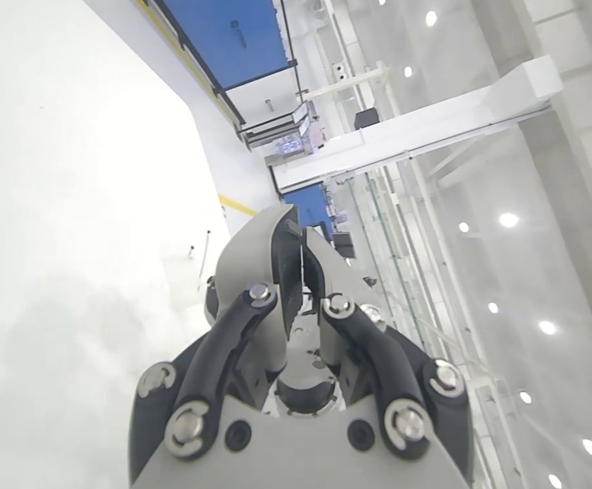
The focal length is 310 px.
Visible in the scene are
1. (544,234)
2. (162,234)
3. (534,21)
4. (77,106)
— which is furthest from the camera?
(544,234)

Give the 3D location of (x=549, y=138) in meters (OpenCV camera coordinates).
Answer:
(2.940, -1.239, 3.220)

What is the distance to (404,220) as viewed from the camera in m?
5.608

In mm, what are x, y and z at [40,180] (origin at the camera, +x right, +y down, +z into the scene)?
(-229, -58, 261)

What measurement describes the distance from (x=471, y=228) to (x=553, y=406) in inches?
103.75

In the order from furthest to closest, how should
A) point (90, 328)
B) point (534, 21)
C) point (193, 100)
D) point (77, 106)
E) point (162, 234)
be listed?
point (534, 21) → point (193, 100) → point (162, 234) → point (77, 106) → point (90, 328)

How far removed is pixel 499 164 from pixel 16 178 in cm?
479.3

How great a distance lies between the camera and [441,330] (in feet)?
18.149

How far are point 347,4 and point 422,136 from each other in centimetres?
382.5

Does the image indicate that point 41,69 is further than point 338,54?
No

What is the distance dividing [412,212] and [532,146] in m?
2.302

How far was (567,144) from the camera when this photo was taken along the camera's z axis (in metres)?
3.059

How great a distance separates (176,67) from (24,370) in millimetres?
2500

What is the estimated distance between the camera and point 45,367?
224 millimetres

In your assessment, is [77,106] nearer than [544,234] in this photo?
Yes

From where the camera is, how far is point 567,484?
13.033 feet

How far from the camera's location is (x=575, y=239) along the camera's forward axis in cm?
321.4

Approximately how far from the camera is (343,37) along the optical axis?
18.132 ft

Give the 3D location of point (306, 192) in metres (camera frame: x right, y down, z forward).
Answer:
(0.167, -0.809, 4.451)

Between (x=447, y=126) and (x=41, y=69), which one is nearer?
(x=41, y=69)

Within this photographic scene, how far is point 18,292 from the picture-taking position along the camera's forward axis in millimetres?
220

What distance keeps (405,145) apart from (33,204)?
4.064 metres

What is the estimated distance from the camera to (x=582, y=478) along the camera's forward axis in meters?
3.698
